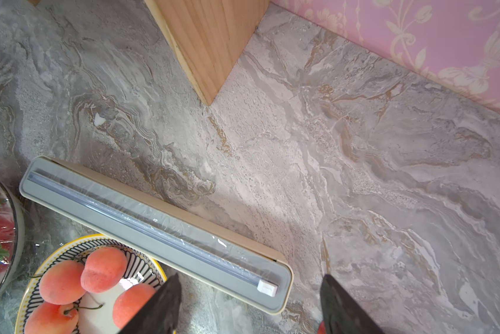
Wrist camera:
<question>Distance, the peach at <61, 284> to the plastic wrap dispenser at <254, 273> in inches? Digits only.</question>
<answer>9</answer>
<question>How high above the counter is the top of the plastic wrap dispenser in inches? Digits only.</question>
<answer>3</answer>
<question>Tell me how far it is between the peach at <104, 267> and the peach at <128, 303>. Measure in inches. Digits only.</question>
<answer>2</answer>
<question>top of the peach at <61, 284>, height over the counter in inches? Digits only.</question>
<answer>2</answer>
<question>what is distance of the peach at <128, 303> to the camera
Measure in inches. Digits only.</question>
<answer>9</answer>
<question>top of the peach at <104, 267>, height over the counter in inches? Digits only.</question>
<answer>2</answer>
